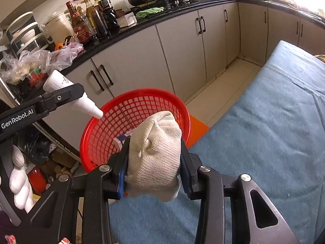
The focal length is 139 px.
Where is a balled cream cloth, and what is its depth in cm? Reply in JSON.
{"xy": [155, 153], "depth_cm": 8.3}
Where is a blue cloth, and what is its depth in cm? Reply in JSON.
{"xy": [269, 130], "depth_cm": 15.3}
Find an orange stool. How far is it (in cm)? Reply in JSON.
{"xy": [197, 129], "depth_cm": 40.4}
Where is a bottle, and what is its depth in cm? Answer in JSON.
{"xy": [83, 103], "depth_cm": 17.1}
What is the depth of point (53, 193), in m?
0.048
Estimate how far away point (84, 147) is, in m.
0.236
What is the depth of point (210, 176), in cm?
6.5
